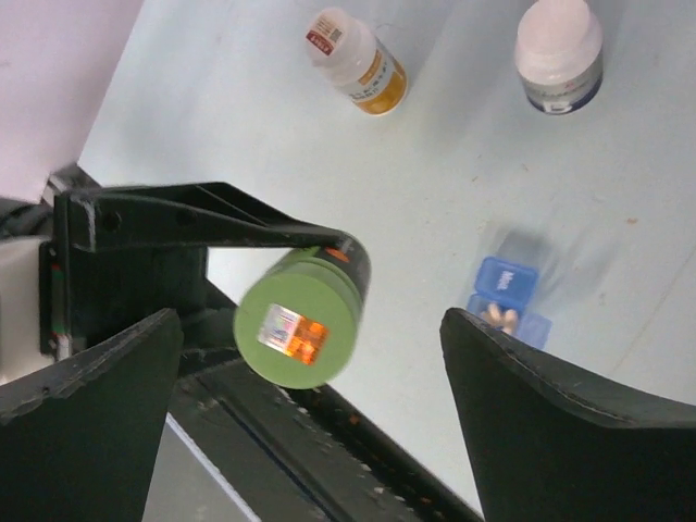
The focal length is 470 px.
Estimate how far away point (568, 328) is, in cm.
33.2
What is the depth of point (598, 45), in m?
0.279
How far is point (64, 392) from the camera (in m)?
0.081
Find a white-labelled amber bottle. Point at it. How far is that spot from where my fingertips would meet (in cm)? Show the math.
Where the fingertips would meet: pixel (311, 316), depth ≈ 14.9 cm
White-labelled amber bottle: pixel (351, 59), depth ≈ 33.9 cm
Forward = object depth - fingertip depth = 33.9 - 14.9 = 19.0 cm
Right of the fingertips ≈ 2.9 cm
Down from the fingertips ≈ -16.5 cm
Straight-line distance = √(forward² + right² + down²) = √(19.0² + 2.9² + (-16.5)²) = 25.3 cm
